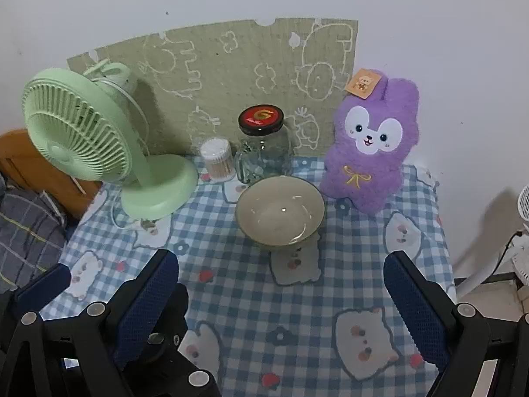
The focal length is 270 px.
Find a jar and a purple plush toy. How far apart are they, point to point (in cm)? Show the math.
Jar: at (264, 153), depth ≈ 41.9 cm
Purple plush toy: at (378, 128), depth ≈ 36.8 cm
Gap in the image plane ≈ 17.0 cm
Depth gap = 41.9 - 36.8 = 5.1 cm
Distance = √(gap in the image plane² + depth gap²) = √(17.0² + 5.1²) = 17.7 cm
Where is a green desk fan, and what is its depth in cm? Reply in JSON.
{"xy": [77, 122], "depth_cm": 24.9}
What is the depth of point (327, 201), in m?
0.458
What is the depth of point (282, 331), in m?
0.313
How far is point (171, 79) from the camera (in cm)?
44.4
